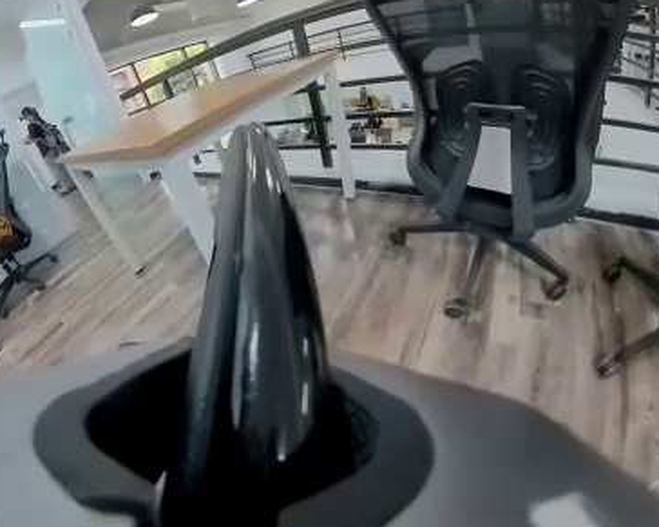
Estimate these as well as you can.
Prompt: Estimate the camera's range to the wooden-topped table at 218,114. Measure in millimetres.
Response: Somewhere near 510mm.

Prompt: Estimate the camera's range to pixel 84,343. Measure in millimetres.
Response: Somewhere near 954mm.

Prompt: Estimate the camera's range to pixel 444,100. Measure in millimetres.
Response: Somewhere near 605mm.

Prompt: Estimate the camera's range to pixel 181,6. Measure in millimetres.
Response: Somewhere near 3232mm.

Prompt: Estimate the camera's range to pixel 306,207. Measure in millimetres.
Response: Somewhere near 1542mm.

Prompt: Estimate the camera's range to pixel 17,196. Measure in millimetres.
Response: Somewhere near 1217mm.

